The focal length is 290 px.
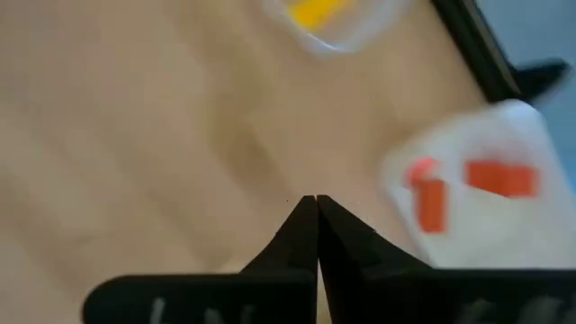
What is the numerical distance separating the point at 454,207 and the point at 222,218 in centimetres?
26.7

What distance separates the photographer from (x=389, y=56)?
1.040ft

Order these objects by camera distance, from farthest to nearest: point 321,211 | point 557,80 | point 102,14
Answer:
point 557,80 > point 102,14 > point 321,211

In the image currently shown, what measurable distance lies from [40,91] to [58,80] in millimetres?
22

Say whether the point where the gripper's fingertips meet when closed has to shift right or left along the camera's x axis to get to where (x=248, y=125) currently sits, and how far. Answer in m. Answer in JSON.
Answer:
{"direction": "left", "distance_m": 0.051}

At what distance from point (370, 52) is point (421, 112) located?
8.9 cm

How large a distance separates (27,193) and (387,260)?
392 millimetres

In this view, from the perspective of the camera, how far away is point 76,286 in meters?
0.335

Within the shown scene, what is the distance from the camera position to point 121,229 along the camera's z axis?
32.8cm

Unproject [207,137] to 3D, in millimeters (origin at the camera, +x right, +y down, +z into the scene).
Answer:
(-85, -27, 318)

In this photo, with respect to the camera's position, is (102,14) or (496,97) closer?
(102,14)

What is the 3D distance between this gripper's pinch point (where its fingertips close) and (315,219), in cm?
2.6

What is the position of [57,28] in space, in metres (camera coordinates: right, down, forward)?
(-0.228, -0.133, 0.289)

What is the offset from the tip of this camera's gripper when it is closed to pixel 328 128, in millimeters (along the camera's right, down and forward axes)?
(37, -56, 216)

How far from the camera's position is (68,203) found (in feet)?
1.045

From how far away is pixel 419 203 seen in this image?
1.113 feet

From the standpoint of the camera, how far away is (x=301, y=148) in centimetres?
32.7

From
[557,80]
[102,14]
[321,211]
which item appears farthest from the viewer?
[557,80]

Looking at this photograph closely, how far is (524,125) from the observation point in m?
0.323

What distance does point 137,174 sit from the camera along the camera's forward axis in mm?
319

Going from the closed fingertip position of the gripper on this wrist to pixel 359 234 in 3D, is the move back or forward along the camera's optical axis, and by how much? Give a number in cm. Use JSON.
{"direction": "back", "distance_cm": 3.6}

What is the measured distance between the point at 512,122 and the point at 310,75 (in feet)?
0.754

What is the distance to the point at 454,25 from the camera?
12.12 inches

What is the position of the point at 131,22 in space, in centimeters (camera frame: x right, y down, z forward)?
(-15.6, -14.1, 29.3)

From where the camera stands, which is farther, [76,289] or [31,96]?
[76,289]

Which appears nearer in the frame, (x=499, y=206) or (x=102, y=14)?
(x=102, y=14)

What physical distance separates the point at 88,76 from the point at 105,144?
7.0 centimetres
